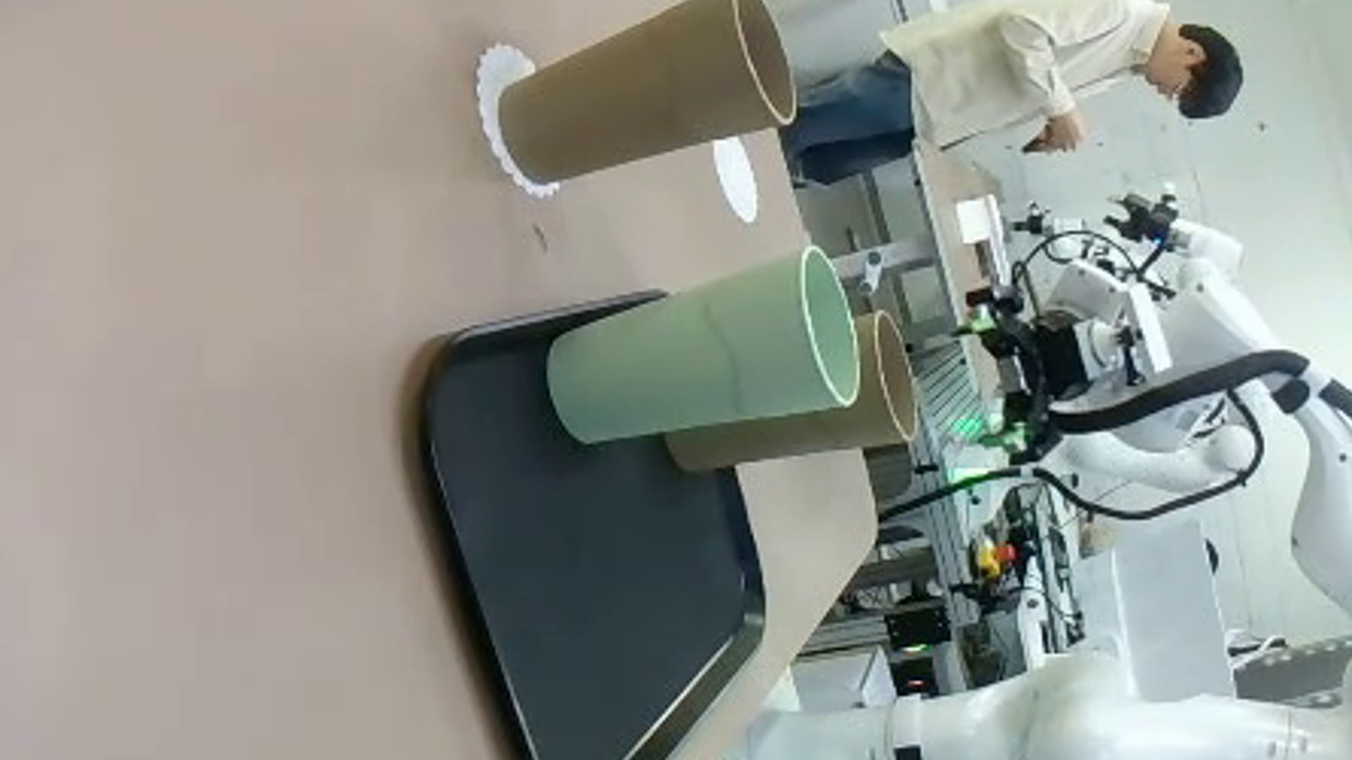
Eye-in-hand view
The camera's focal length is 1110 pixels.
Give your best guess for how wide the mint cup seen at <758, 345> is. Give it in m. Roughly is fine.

~0.07 m.

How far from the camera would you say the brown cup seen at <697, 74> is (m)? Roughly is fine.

~0.56 m.

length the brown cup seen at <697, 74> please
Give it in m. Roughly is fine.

~0.17 m.

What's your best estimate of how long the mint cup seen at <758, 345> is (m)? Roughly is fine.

~0.17 m.

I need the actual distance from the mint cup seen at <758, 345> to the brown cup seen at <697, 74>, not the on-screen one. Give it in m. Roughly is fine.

~0.15 m.

